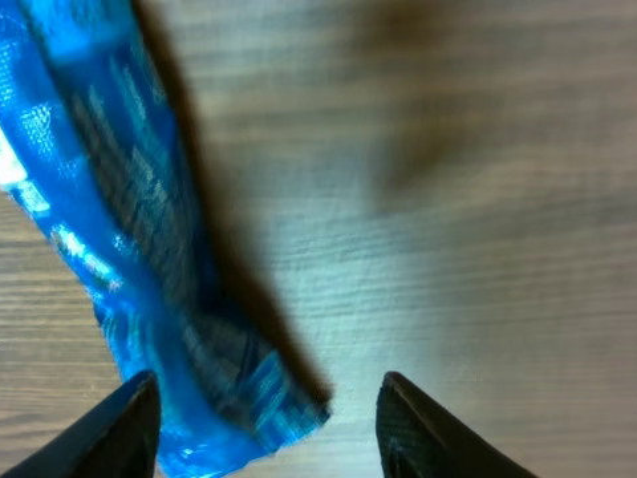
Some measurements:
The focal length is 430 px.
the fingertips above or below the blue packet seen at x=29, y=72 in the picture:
below
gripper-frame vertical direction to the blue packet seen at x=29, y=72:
up
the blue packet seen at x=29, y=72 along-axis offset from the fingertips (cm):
1.9
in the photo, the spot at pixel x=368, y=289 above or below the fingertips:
above
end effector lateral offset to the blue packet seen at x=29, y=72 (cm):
left: 4.7
